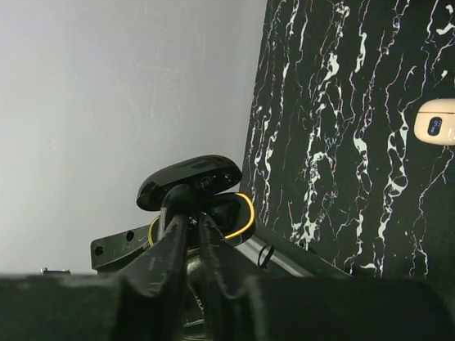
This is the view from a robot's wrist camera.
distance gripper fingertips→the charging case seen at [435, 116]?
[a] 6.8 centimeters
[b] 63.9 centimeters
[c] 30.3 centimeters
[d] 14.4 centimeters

[c]

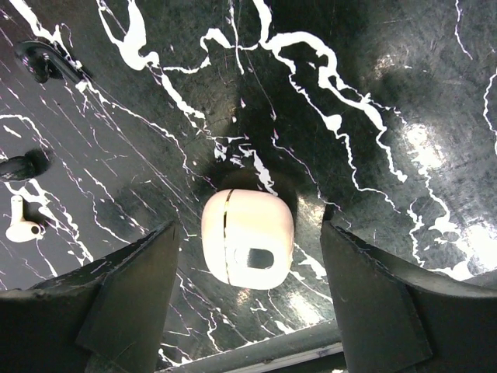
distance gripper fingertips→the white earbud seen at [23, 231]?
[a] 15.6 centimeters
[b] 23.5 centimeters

[a]

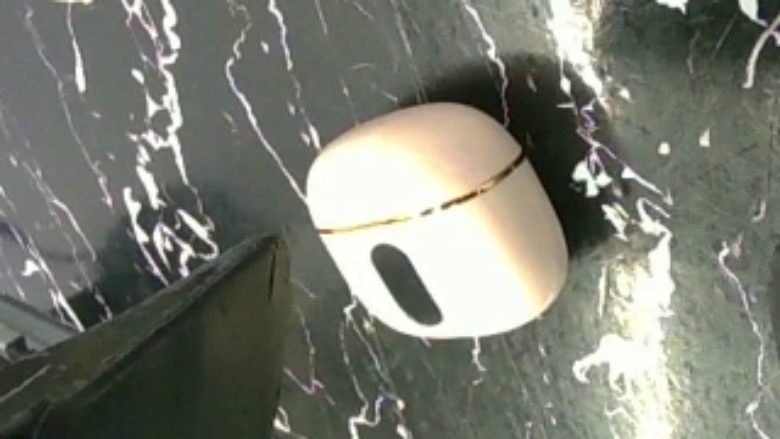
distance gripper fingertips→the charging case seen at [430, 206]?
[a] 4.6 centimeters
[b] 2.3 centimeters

[b]

